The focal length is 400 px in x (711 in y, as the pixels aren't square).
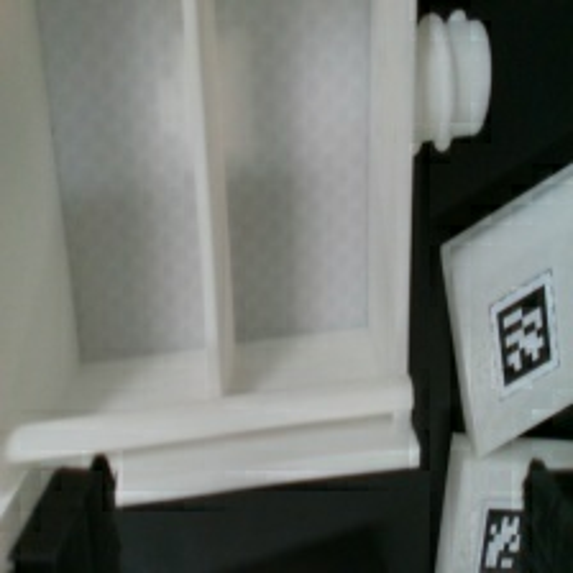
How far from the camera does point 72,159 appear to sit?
15.7 cm

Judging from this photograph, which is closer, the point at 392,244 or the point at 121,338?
the point at 392,244

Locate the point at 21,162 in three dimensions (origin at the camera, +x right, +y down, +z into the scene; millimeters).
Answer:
(-91, -23, 137)

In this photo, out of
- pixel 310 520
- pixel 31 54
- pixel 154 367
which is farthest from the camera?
pixel 310 520

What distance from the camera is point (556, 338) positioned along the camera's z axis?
0.552 ft

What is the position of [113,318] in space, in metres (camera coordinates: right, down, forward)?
(-0.074, 0.009, 0.169)

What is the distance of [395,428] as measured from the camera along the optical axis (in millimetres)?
125

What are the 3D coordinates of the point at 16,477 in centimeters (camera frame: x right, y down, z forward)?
(-8.3, 3.3, 12.2)

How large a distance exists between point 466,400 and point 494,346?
17 millimetres

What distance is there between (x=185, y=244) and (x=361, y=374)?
77 mm

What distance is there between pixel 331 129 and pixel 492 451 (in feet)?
0.349

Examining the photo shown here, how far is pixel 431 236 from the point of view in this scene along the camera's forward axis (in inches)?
6.73

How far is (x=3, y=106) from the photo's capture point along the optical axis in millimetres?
128

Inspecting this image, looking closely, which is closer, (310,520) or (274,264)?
(274,264)

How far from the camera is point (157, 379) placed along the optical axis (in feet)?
0.530

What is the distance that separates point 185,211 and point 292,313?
5.0 centimetres

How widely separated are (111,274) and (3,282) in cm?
4.4

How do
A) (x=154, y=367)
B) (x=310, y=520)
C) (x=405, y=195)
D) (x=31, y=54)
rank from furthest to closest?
(x=310, y=520) → (x=154, y=367) → (x=31, y=54) → (x=405, y=195)

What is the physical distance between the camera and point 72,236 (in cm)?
16.2

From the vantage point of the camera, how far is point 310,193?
16.4 centimetres

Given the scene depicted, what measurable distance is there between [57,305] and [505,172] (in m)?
0.181

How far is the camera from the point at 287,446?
124 mm
